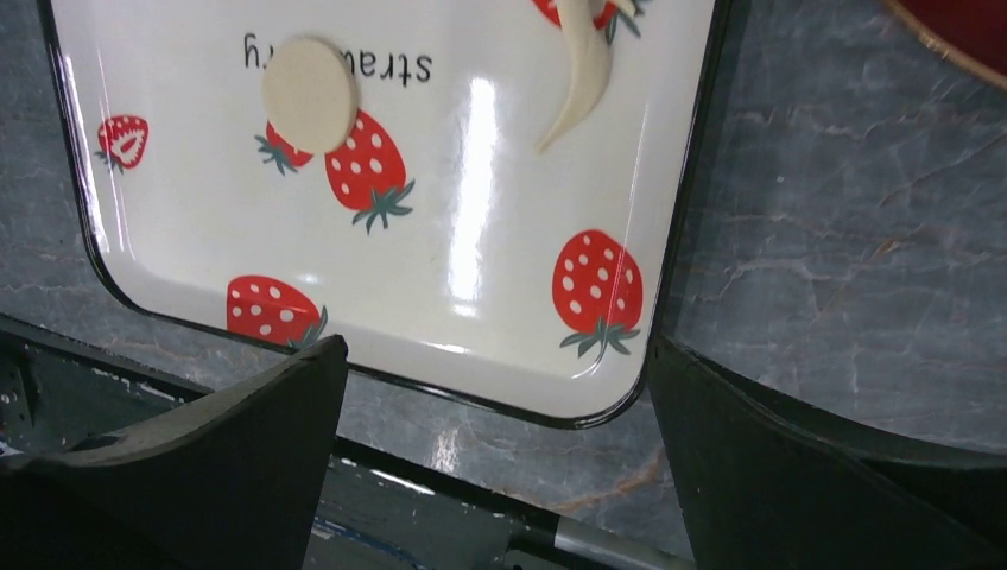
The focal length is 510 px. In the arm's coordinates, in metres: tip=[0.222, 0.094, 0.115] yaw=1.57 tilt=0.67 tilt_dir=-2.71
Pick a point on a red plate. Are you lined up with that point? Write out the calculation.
Red plate: pixel (960, 26)
Spot straight below the gripper: (567, 264)
Error right in the picture ≈ 0.133 m
Error up in the picture ≈ 0.094 m
Picture right, in the arm's axes = (cos(yaw), sin(yaw)) = (cos(1.57), sin(1.57)) = (0.001, 1.000)
Picture up, in the arm's axes = (-sin(yaw), cos(yaw)) = (-1.000, 0.001)
Move = error right · picture right + error up · picture up = 0.133 · (0.001, 1.000) + 0.094 · (-1.000, 0.001) = (-0.094, 0.133) m
New position = tip + move = (0.222, 0.094) + (-0.094, 0.133) = (0.128, 0.227) m
Length of the move = √((-0.094)² + 0.133²) = 0.163 m
Lined up (within 0.02 m)? 0.163 ≥ 0.02, so no
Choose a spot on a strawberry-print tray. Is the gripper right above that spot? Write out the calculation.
Strawberry-print tray: pixel (438, 244)
Spot straight below the gripper: (567, 264)
Error right in the picture ≈ -0.066 m
Error up in the picture ≈ 0.006 m
Picture right, in the arm's axes = (cos(yaw), sin(yaw)) = (cos(1.57), sin(1.57)) = (0.001, 1.000)
Picture up, in the arm's axes = (-sin(yaw), cos(yaw)) = (-1.000, 0.001)
Move = error right · picture right + error up · picture up = -0.066 · (0.001, 1.000) + 0.006 · (-1.000, 0.001) = (-0.006, -0.066) m
New position = tip + move = (0.222, 0.094) + (-0.006, -0.066) = (0.216, 0.028) m
Length of the move = √((-0.006)² + (-0.066)²) = 0.066 m
Lined up (within 0.02 m)? 0.066 ≥ 0.02, so no
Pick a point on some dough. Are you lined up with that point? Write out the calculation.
Dough: pixel (309, 86)
Spot straight below the gripper: (567, 264)
Error right in the picture ≈ -0.131 m
Error up in the picture ≈ 0.083 m
Picture right, in the arm's axes = (cos(yaw), sin(yaw)) = (cos(1.57), sin(1.57)) = (0.001, 1.000)
Picture up, in the arm's axes = (-sin(yaw), cos(yaw)) = (-1.000, 0.001)
Move = error right · picture right + error up · picture up = -0.131 · (0.001, 1.000) + 0.083 · (-1.000, 0.001) = (-0.083, -0.131) m
New position = tip + move = (0.222, 0.094) + (-0.083, -0.131) = (0.139, -0.037) m
Length of the move = √((-0.083)² + (-0.131)²) = 0.155 m
Lined up (within 0.02 m)? 0.155 ≥ 0.02, so no
